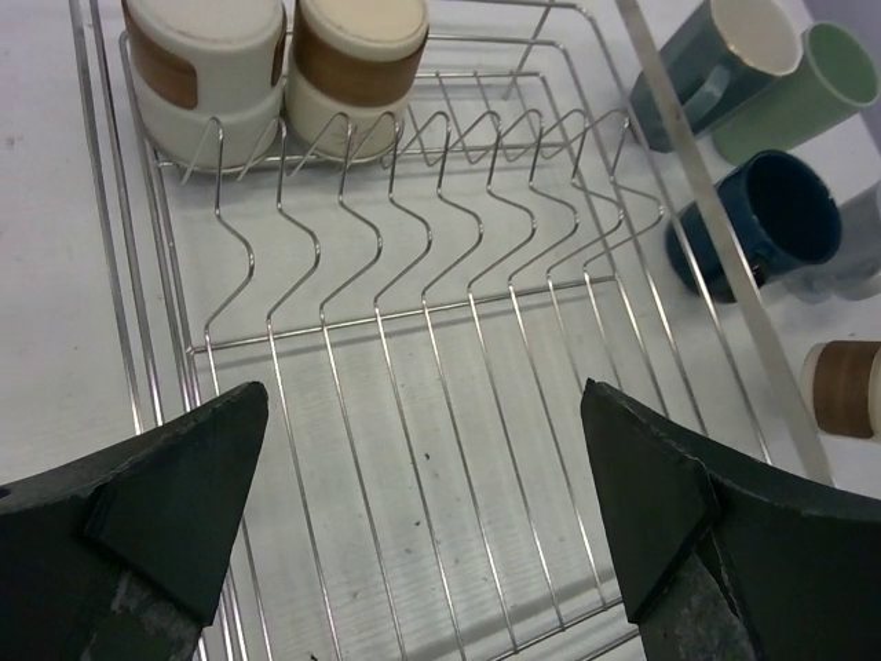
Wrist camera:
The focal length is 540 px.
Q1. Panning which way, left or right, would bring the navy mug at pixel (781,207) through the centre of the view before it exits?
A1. right

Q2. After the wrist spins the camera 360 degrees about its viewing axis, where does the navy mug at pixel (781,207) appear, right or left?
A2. right

